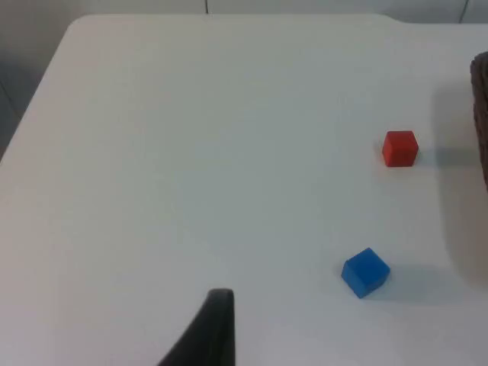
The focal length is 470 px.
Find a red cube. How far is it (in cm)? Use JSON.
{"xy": [400, 149], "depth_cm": 51.3}
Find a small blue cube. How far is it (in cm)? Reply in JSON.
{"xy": [365, 271], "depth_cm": 41.8}
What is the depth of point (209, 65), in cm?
66.5
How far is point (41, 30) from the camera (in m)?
0.785
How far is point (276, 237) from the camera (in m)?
0.474
